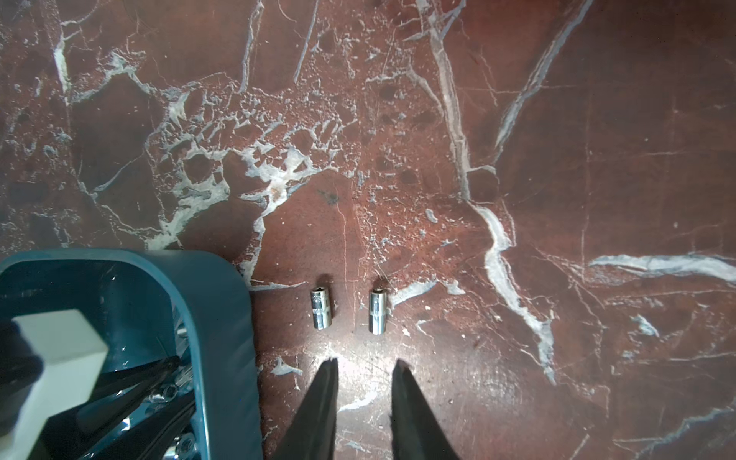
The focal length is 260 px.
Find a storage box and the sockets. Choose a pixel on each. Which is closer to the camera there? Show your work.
Storage box: pixel (224, 318), depth: about 15.8 cm
Sockets: pixel (322, 308), depth: about 17.8 cm
Comparison: 15.8 < 17.8
Closer: storage box
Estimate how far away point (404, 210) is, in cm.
17.2
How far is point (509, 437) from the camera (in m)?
0.170
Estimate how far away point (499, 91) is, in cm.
15.5
